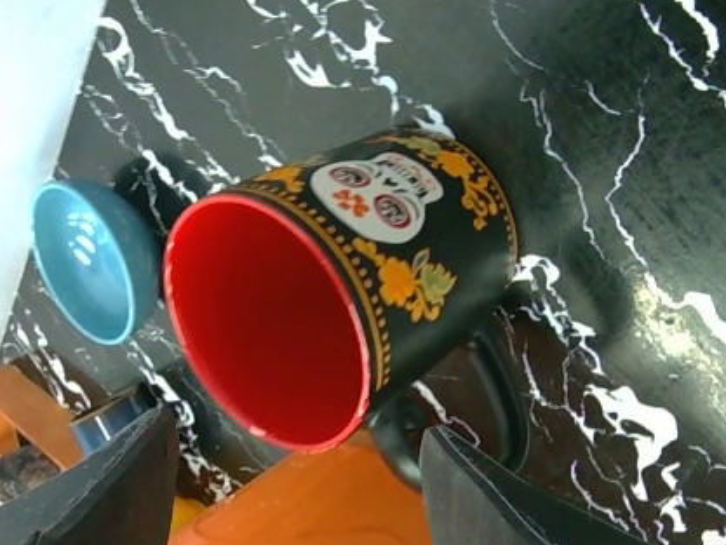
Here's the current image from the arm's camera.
Q1. left/right distance from the fingertips to the mug seen at (406, 237)
A1. Right: 4.0 cm.

Q2. Can you tell how far the mug seen at (406, 237) is from the camera?
A2. About 23.9 cm.

